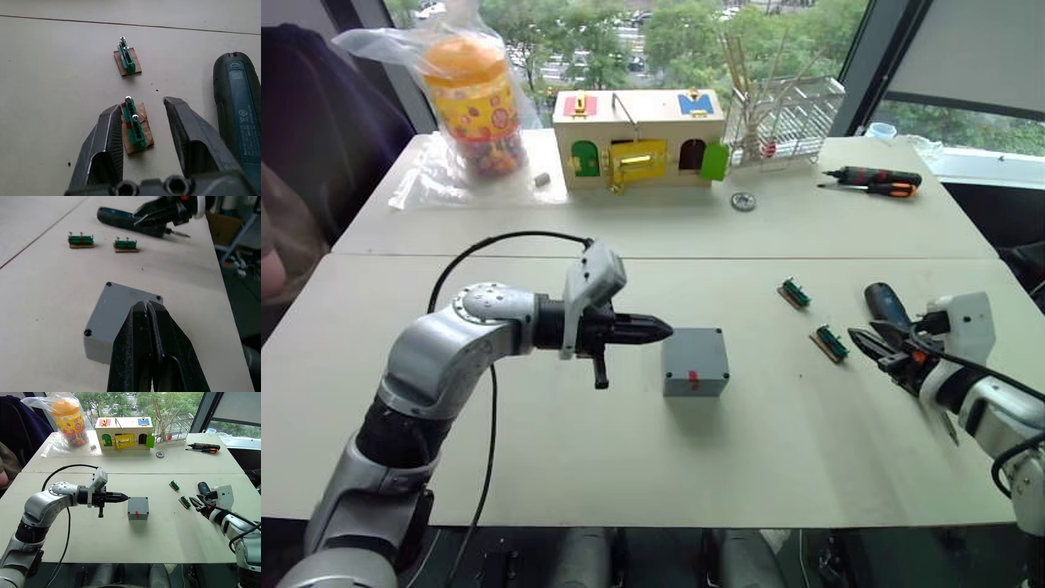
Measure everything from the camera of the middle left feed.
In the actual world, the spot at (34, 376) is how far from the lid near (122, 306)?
Roughly 11.6 centimetres.
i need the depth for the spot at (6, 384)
I'd estimate 15.4 centimetres.
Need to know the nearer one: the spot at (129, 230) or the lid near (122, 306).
Should be the lid near (122, 306).
